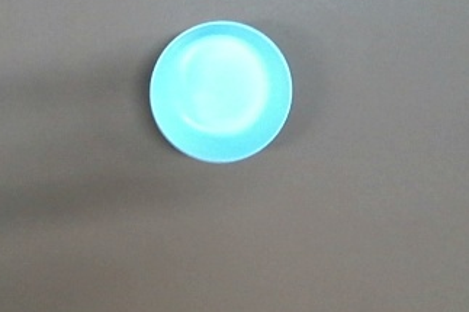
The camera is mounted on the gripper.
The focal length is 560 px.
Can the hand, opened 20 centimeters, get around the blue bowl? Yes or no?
yes
